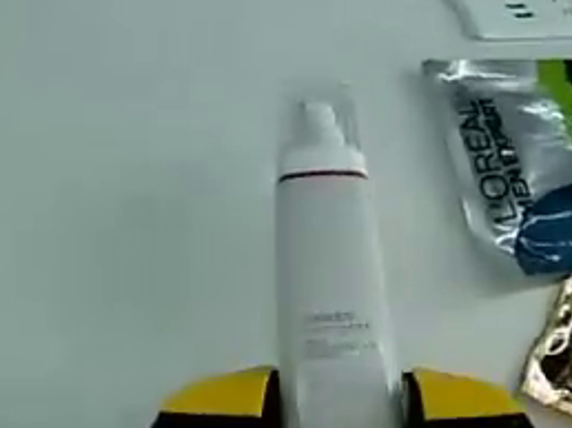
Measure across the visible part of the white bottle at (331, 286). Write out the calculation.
Physical size ≈ 2.7 cm
Edge pixels: (275, 292), (384, 282)
Apparent size = √((384 − 275)² + (292 − 282)²) = 109 px
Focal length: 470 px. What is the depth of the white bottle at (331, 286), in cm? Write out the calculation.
Distance from the camera = focal length × physical size / apparent size = 470 × 2.7 / 109 = 11.6 cm
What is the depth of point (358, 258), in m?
0.116
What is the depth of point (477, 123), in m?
0.202
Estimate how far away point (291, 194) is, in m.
0.131
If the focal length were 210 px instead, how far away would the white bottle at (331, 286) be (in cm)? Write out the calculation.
Distance from the camera = focal length × physical size / apparent size = 210 × 2.7 / 109 = 5.2 cm
